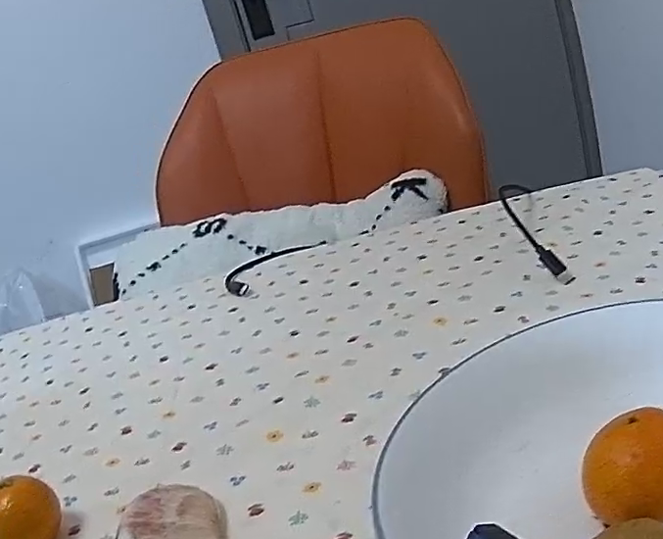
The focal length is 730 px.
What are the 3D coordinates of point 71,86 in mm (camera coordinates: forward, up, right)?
(1705, 468, -633)

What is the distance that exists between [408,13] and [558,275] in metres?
1.422

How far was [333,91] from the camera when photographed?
1.010 meters

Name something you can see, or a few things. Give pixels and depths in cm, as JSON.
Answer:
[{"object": "white plate", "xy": [536, 393], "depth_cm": 29.4}]

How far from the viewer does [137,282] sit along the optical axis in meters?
0.965

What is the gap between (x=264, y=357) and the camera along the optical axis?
0.439 meters

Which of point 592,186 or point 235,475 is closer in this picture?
point 235,475

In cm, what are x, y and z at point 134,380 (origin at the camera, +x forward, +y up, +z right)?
(45.1, -7.0, -12.5)

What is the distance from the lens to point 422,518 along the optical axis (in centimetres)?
23.0

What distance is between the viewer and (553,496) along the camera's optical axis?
0.832 feet

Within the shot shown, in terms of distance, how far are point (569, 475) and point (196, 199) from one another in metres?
0.837

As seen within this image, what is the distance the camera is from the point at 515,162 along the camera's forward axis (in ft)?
6.119

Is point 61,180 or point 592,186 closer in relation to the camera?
point 592,186

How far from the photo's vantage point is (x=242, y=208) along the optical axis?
3.429 feet

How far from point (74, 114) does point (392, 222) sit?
3.792 ft

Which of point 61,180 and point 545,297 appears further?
point 61,180

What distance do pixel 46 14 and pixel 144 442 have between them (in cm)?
158.0

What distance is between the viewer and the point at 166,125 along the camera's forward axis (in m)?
1.764
